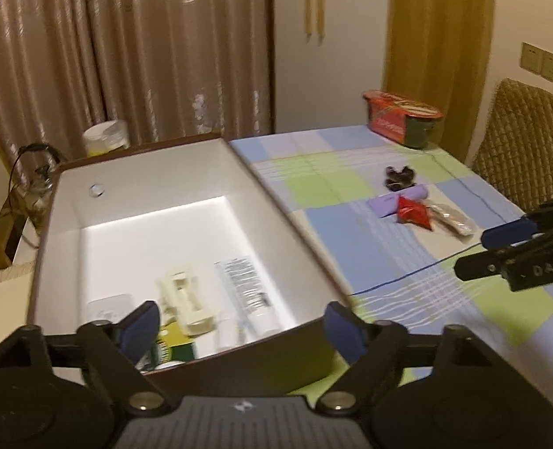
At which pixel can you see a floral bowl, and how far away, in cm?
No floral bowl in view, so I can't say.

From where the camera is, is the white tube located at <247, 290> the more distant one compared to point <502, 204>? True or false?
false

Do you have the red packet in sight? True or false?
true

